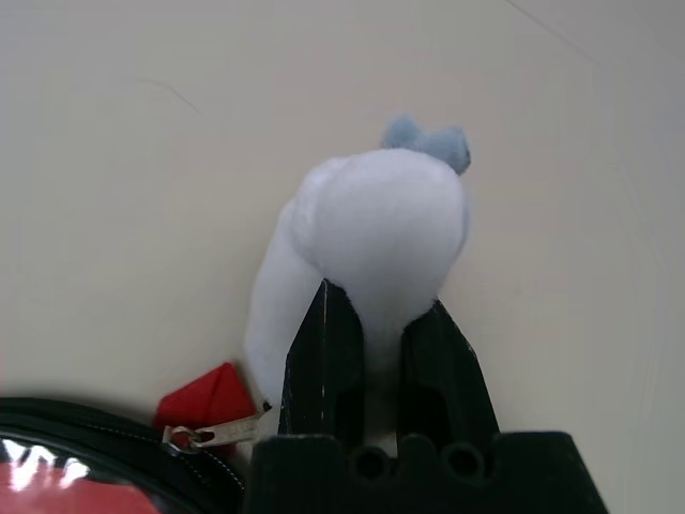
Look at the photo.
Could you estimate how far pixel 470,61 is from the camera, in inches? 8.1 in
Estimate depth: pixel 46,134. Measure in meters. 0.138 m
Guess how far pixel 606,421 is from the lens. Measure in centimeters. 15.7 cm
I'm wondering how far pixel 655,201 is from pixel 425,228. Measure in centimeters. 16.8 cm
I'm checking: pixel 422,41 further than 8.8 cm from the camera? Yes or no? yes
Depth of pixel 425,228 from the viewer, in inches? 4.2 in
